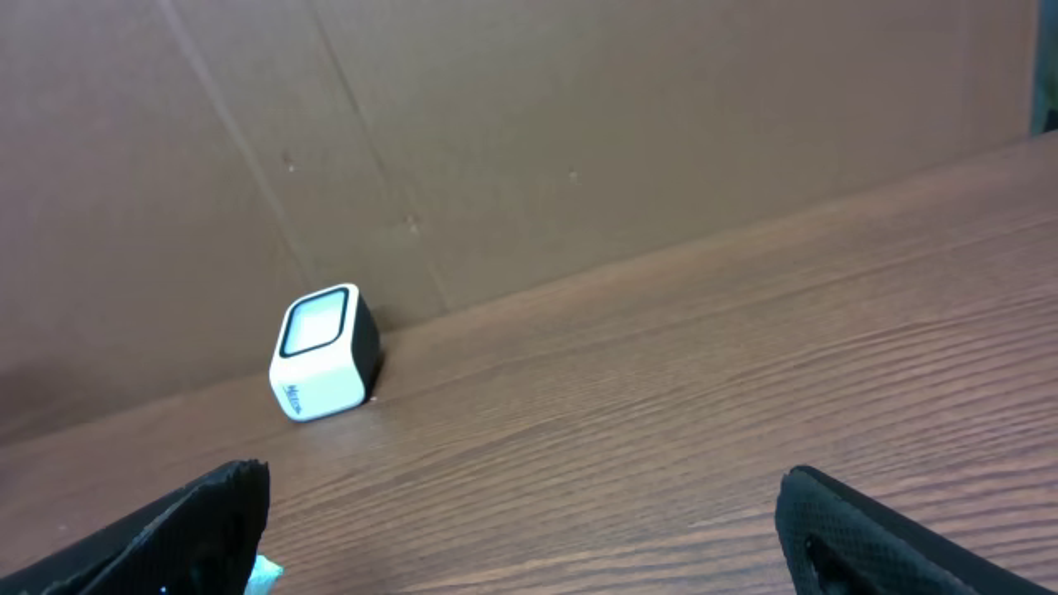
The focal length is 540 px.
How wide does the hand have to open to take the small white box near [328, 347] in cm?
11.2
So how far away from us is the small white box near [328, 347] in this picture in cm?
51.7
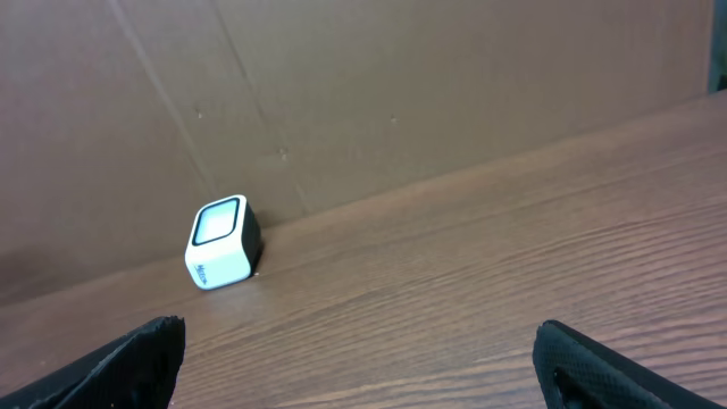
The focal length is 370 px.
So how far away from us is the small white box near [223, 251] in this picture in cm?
50.5
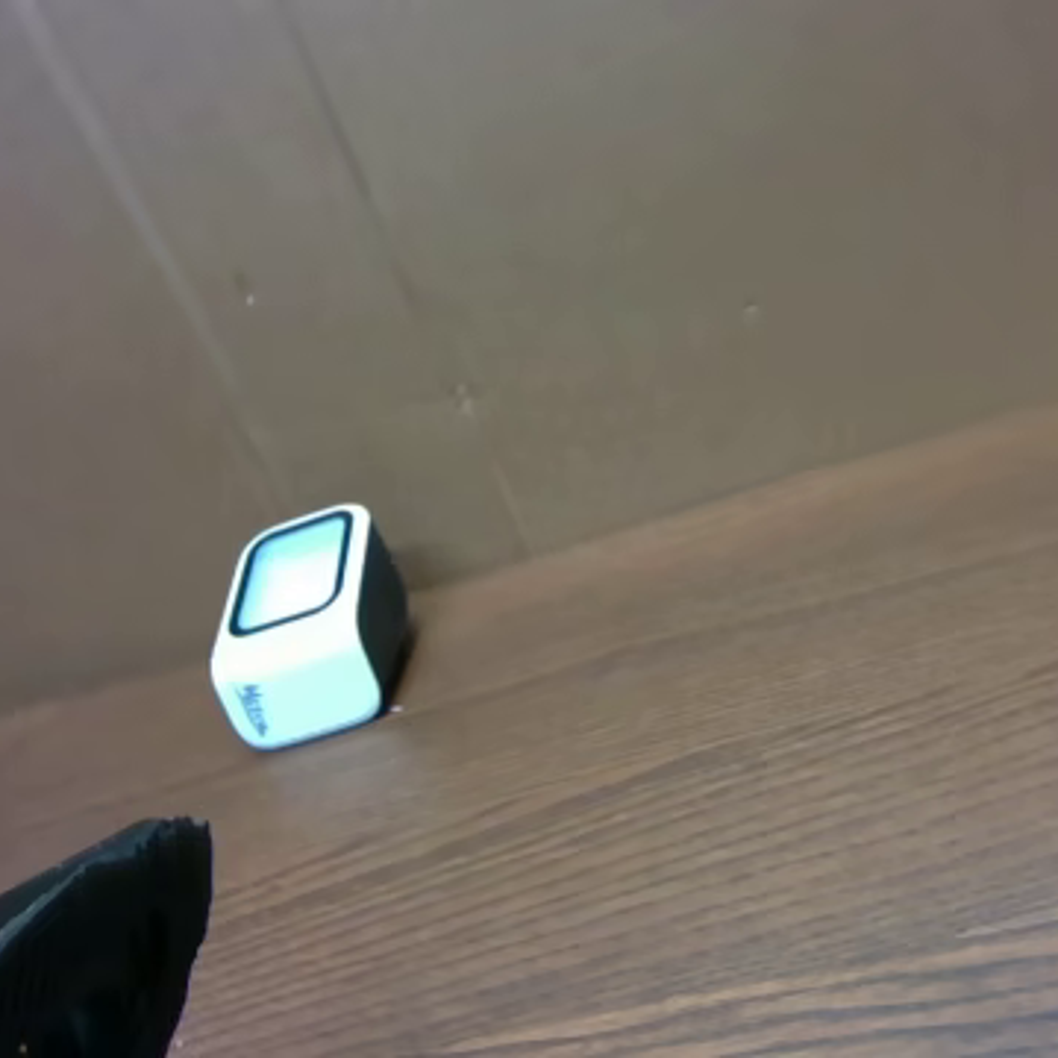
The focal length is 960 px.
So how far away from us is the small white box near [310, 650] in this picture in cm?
50.6
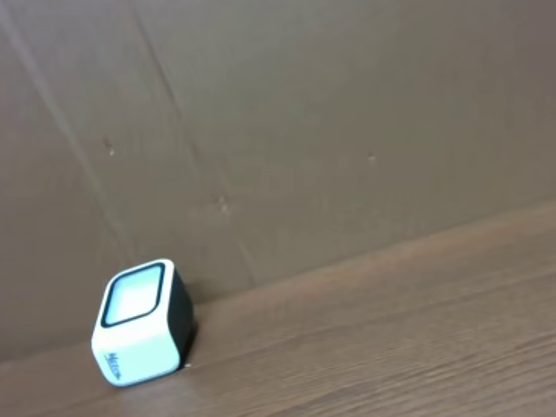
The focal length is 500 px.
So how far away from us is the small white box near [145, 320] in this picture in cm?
51.6
